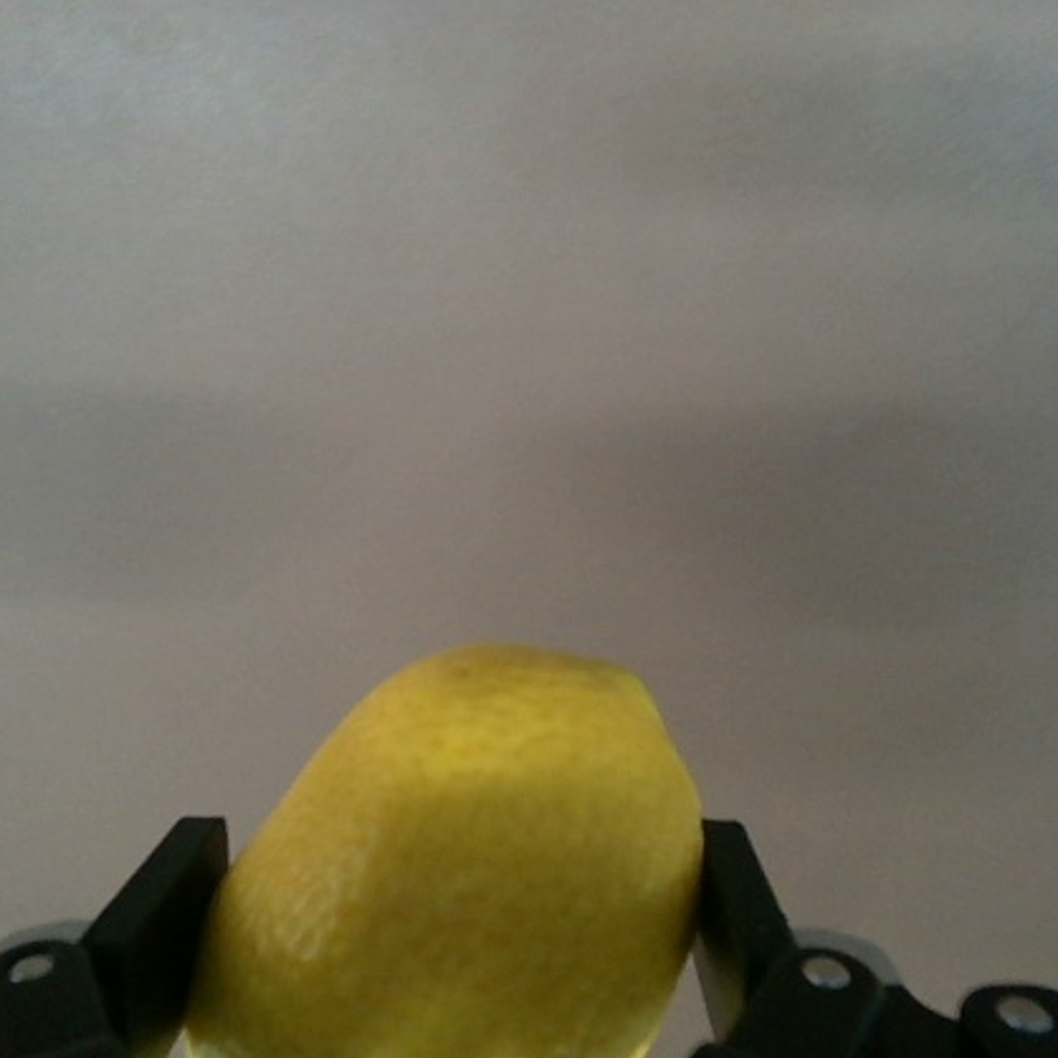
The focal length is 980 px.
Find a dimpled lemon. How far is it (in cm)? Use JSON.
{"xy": [449, 927], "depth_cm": 11.5}
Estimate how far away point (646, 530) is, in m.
0.333
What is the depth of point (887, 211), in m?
0.292
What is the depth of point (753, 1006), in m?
0.104
